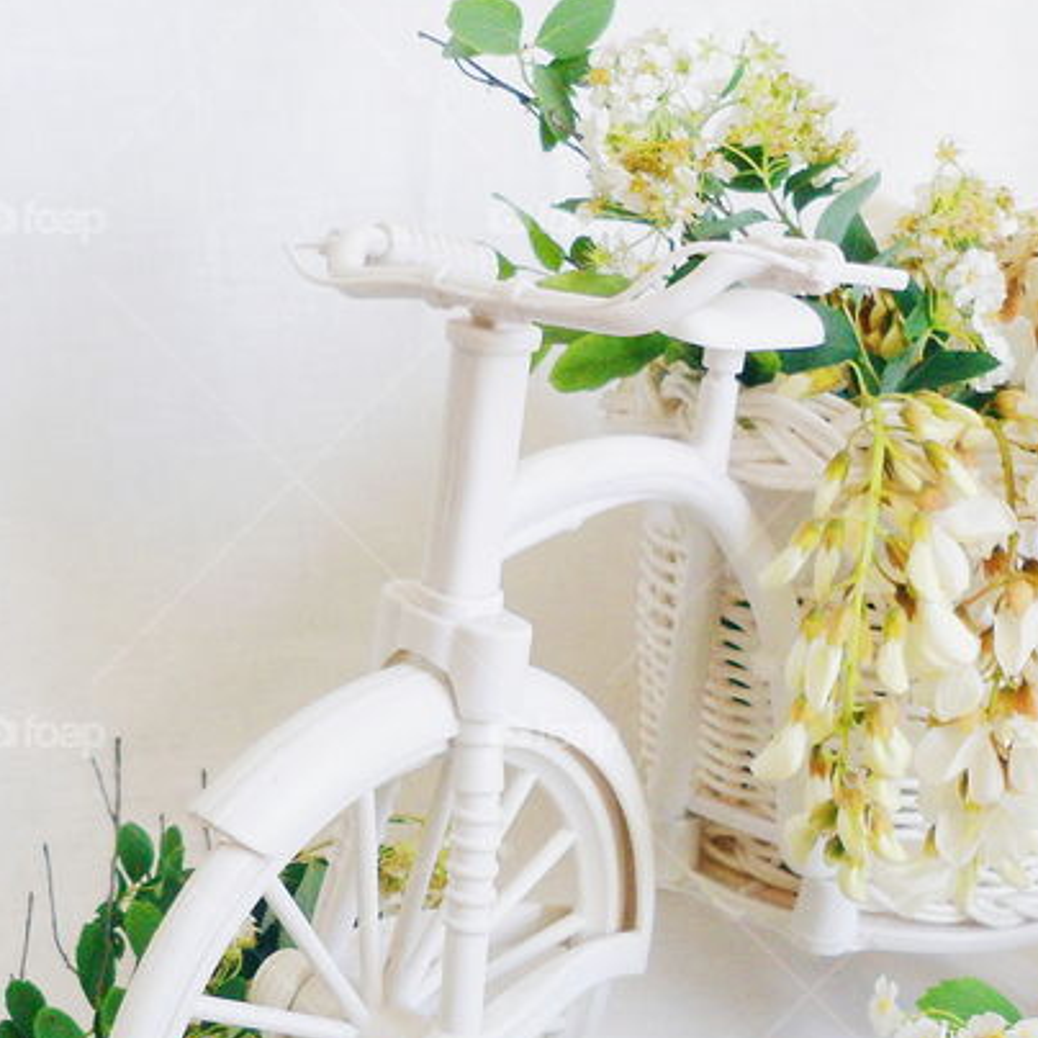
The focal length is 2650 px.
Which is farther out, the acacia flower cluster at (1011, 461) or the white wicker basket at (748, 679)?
The white wicker basket is the more distant one.
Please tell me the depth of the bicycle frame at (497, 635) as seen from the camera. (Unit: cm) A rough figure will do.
Maybe 46 centimeters.
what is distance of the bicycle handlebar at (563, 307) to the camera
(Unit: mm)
431 millimeters from the camera.
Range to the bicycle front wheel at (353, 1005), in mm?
493 millimeters or so.
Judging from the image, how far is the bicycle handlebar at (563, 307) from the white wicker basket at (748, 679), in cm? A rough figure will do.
It's about 14 centimeters.
